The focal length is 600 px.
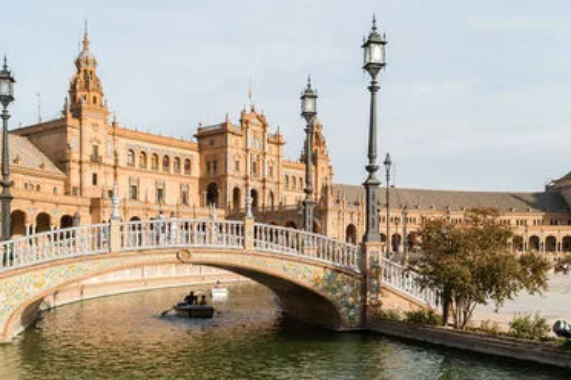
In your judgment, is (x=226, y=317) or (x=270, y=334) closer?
(x=270, y=334)

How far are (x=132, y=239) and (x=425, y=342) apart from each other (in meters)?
10.1

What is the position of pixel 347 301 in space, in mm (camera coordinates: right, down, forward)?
(2235, 4023, 21747)

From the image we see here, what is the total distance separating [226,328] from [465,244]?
9965 mm

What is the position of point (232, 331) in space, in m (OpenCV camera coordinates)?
(-2.03, 5.43, 22.85)

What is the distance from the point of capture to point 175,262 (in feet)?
65.9

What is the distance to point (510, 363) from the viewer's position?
16.4 metres

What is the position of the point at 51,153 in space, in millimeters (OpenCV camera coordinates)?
(-28293, -4336, 72268)

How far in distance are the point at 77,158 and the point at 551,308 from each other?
58095 millimetres

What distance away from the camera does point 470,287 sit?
18631 millimetres

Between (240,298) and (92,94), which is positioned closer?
(240,298)

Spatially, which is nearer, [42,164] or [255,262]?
[255,262]

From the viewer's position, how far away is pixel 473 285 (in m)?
18.6

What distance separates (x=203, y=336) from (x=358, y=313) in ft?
18.6

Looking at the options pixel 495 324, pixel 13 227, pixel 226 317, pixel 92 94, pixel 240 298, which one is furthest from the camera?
pixel 92 94

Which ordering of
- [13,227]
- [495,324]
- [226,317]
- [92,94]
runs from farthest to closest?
1. [92,94]
2. [13,227]
3. [226,317]
4. [495,324]

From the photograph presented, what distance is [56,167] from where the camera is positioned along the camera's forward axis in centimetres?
7050

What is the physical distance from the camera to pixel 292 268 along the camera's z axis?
21.4m

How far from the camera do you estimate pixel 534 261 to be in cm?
1851

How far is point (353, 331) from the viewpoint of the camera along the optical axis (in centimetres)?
2170

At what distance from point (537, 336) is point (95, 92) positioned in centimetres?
6815

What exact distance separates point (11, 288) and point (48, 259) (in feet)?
4.56

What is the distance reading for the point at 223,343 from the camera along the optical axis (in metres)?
20.1
